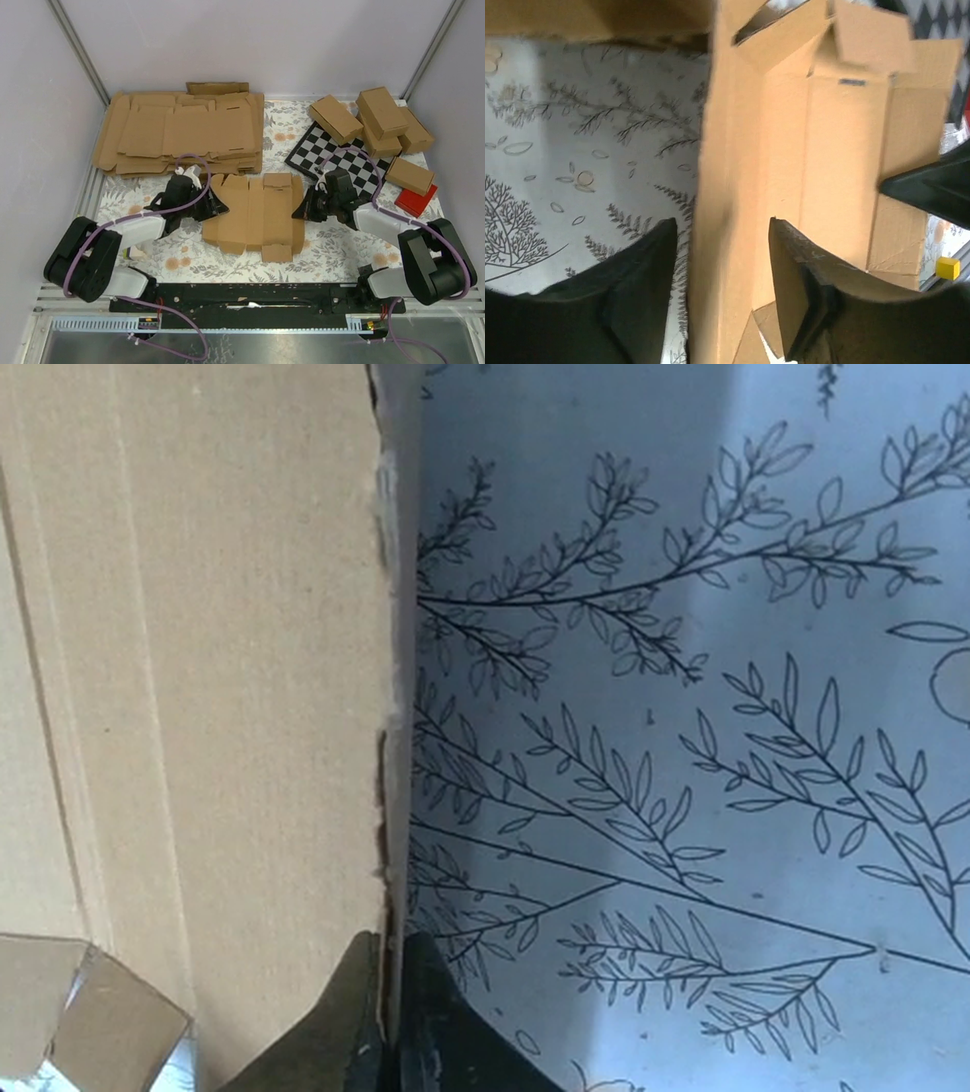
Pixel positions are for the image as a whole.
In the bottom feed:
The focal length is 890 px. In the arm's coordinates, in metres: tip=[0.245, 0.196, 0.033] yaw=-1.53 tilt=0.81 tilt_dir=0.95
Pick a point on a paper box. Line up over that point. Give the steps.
Paper box: pixel (138, 644)
Where the gripper would land: (494, 888)
Gap right in the image ≈ -0.064 m
Gap up in the image ≈ 0.043 m
Image right, in the arm's axes = (cos(yaw), sin(yaw)) = (cos(-1.53), sin(-1.53)) = (0.041, -0.999)
Image up, in the arm's axes = (-sin(yaw), cos(yaw)) = (0.999, 0.041)
Move = gap right · image right + gap up · image up = -0.064 · (0.041, -0.999) + 0.043 · (0.999, 0.041) = (0.040, 0.066) m
Target = tip + move = (0.245, 0.196) + (0.040, 0.066) = (0.285, 0.262) m
Length of the move = √(0.040² + 0.066²) = 0.077 m
Lined up already (within 0.02 m)? 0.077 ≥ 0.02, so no
